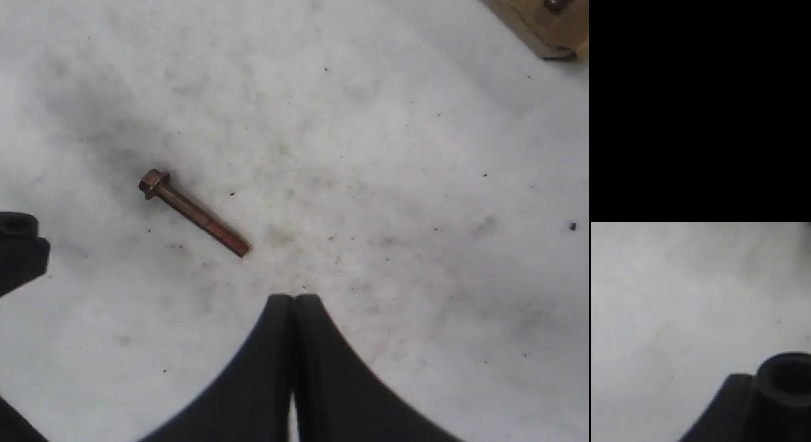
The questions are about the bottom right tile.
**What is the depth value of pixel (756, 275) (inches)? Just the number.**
7

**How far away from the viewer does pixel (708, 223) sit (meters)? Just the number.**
0.16

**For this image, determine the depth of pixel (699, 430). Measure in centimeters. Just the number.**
9

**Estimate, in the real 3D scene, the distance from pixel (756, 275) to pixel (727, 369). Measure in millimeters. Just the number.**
32

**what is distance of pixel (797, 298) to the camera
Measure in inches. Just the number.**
7

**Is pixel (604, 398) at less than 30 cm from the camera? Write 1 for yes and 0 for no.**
1

